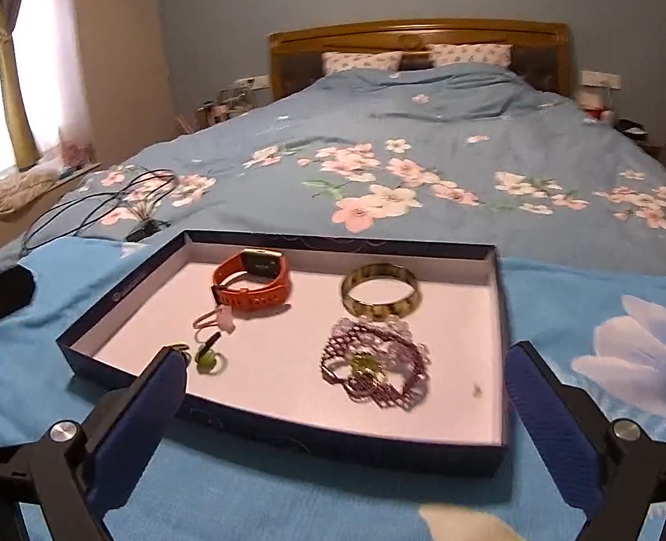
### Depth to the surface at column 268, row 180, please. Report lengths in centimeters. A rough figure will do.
69 cm.

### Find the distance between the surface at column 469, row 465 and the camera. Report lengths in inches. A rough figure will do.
6 in.

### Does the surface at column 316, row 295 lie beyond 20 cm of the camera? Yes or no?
Yes.

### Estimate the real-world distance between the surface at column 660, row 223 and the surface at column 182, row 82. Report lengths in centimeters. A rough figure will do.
300 cm.

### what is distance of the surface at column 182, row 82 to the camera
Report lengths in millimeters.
2572 mm.

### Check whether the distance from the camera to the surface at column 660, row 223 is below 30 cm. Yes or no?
No.

